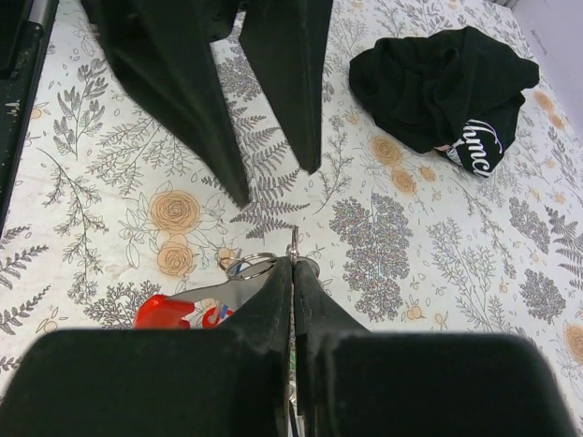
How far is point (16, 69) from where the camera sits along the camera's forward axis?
0.30 metres

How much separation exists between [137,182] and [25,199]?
76 mm

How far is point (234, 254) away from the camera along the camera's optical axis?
0.974ft

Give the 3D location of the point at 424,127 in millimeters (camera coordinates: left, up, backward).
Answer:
(-141, 96, -387)

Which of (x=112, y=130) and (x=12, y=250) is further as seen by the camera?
(x=112, y=130)

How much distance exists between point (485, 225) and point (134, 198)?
360mm

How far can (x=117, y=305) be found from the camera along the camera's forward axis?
0.831 ft

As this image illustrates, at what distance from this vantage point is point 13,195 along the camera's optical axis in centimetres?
26.3

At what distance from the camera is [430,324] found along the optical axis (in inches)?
12.85

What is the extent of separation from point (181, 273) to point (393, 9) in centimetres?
50.2

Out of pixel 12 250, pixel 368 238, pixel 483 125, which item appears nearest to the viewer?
pixel 12 250

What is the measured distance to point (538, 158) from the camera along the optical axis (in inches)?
19.55

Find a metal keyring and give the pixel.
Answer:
(250, 267)

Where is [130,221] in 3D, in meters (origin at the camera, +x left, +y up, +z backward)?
(0.123, -0.002, -0.282)

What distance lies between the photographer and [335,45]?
0.46 meters

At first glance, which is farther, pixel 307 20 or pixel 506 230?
pixel 506 230

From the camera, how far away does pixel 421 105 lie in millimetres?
385
